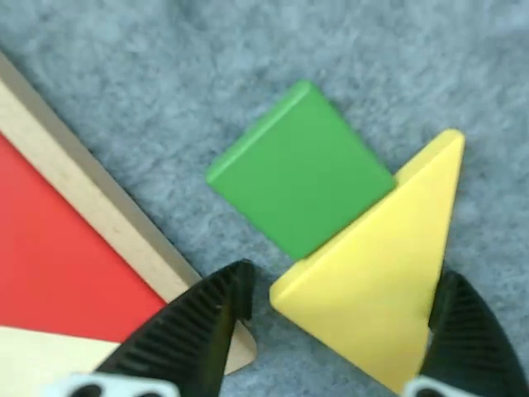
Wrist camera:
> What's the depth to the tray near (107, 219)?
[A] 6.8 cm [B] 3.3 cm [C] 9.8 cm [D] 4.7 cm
[C]
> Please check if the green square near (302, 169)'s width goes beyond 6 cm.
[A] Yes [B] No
[B]
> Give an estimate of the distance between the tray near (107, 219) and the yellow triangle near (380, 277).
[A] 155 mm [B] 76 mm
[B]
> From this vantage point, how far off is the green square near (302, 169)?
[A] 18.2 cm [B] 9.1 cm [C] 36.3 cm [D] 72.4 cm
[B]
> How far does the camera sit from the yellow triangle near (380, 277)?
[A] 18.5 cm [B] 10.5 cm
[B]
